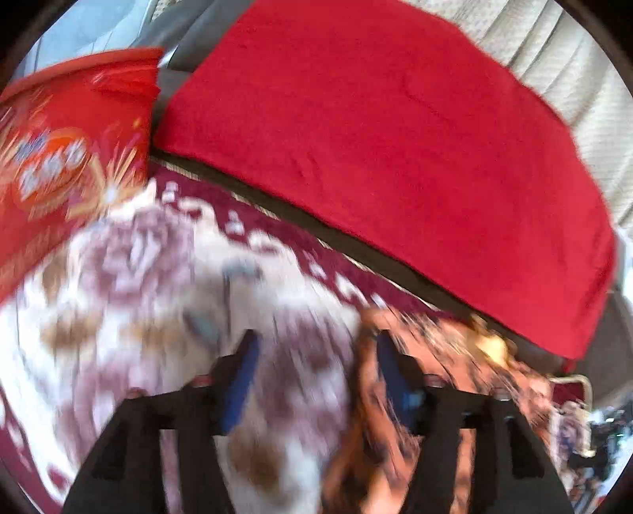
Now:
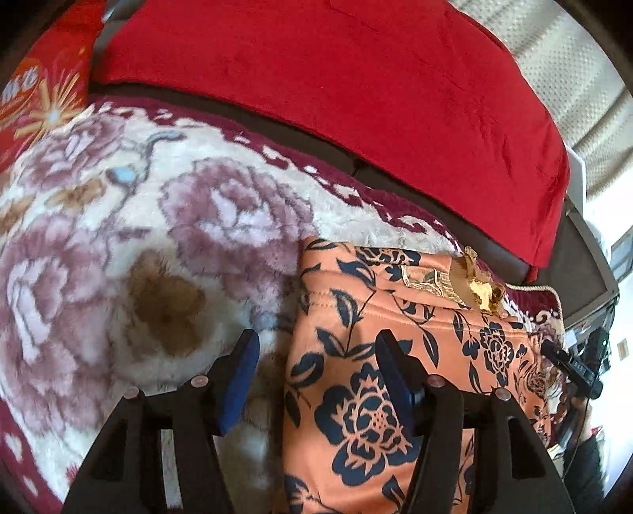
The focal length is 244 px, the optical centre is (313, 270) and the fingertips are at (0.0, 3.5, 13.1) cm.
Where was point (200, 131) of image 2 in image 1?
[276, 260]
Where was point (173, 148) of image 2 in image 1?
[251, 292]
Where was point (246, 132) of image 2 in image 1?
[319, 251]
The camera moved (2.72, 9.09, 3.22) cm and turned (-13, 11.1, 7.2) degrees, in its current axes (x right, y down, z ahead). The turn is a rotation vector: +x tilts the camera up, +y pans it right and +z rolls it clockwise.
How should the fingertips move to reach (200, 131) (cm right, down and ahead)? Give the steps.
In image 1: (276, 260)
Lens distortion: too large to triangulate
Depth ≈ 21.7 cm
Right of the camera ≈ -12.6 cm
Down from the camera ≈ -15.5 cm
Offset = (right, down, depth) − fingertips = (-12.6, -15.5, 21.7) − (0.0, 3.5, 13.1) = (-12.6, -19.0, 8.6) cm
Between the fingers? no
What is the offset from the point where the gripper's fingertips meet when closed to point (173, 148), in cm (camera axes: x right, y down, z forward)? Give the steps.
In image 1: (251, 292)
Lens distortion: too large to triangulate
Depth ≈ 18.1 cm
Right of the camera ≈ -13.3 cm
Down from the camera ≈ -11.6 cm
Offset = (right, down, depth) − fingertips = (-13.3, -11.6, 18.1) − (0.0, 3.5, 13.1) = (-13.3, -15.1, 5.0) cm
Between the fingers? no
